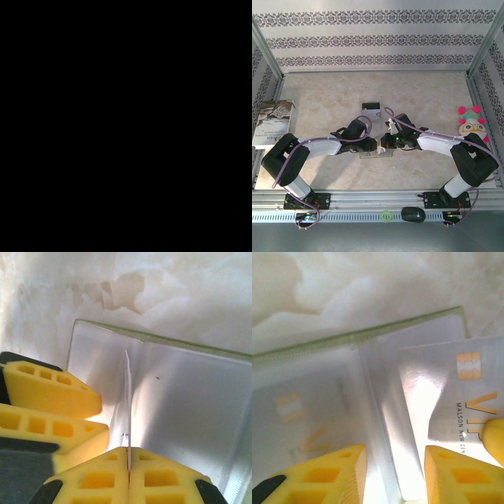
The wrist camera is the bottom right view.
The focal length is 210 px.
The credit card at x=491, y=372 is positioned to the gripper's right.
In the pointing direction, the distance still to close between the jaws and the card holder at x=379, y=388 is 3.0 cm.
In the gripper's camera frame, the direction toward the card holder at x=379, y=388 is up.
In the gripper frame, the vertical correction needed to align with the credit card at x=491, y=372 is 3.8 cm up.
Moving straight along its axis, the tool tip reaches the level of the credit card at x=491, y=372 after 0.6 cm.
The horizontal offset in the image from the tool tip to the card holder at x=379, y=388 is 0.9 cm to the left.
